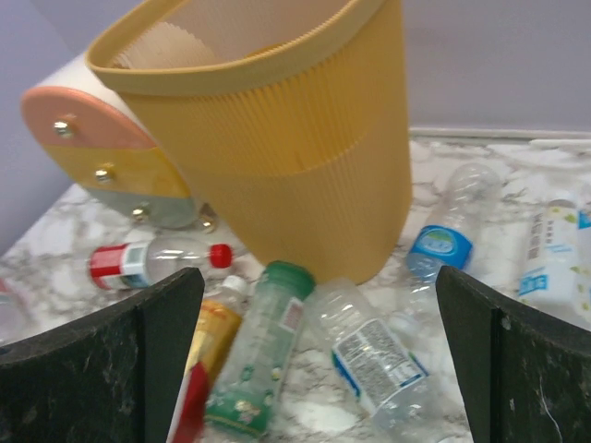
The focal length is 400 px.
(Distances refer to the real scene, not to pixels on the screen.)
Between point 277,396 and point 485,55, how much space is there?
1.572 ft

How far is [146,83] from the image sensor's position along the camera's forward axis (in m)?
0.295

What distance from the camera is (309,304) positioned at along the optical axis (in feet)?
1.348

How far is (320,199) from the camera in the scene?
0.351 m

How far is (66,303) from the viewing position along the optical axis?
61.5cm

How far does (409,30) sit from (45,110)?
18.07 inches

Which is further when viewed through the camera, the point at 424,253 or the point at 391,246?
the point at 391,246

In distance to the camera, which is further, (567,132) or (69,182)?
(69,182)

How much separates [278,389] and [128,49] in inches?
13.98

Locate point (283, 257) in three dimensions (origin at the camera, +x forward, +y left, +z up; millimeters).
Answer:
(447, 13, -39)

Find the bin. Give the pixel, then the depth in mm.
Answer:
(292,138), 299 mm

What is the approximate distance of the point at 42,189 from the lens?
2.743 feet

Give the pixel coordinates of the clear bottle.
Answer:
[375, 360]

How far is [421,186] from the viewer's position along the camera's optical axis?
0.536 m

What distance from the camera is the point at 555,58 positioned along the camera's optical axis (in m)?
0.460

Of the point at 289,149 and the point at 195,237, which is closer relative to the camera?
the point at 289,149

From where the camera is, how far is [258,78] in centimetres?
25.8

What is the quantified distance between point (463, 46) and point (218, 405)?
505 mm

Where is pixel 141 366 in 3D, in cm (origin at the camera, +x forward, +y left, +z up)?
(10.5, 3.9, -3.7)
